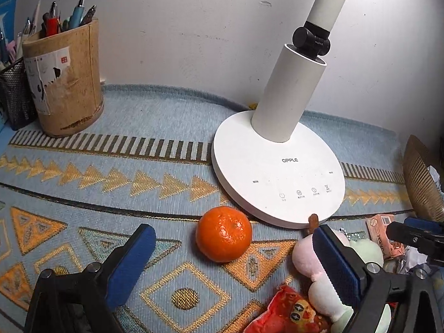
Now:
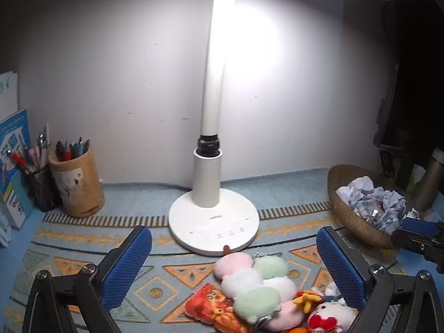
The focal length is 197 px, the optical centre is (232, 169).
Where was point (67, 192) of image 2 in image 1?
[41, 93]
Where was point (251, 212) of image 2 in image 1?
[333, 163]
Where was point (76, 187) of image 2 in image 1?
[55, 83]
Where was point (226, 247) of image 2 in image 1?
[314, 217]
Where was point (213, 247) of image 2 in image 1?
[291, 214]
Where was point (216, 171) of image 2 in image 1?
[311, 87]
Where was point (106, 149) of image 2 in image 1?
[120, 30]
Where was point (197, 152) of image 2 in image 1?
[291, 48]
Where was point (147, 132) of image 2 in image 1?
[198, 8]
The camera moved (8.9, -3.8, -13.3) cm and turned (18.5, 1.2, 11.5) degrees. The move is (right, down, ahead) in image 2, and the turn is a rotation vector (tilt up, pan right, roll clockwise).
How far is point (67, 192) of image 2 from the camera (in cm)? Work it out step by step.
Same point in image 1: (41, 93)
Lens distortion: too large to triangulate
Depth by eye ≈ 25.6 cm
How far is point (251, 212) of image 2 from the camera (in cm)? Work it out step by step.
Same point in image 1: (333, 163)
Lens distortion: too large to triangulate
Depth by eye ≈ 35.2 cm
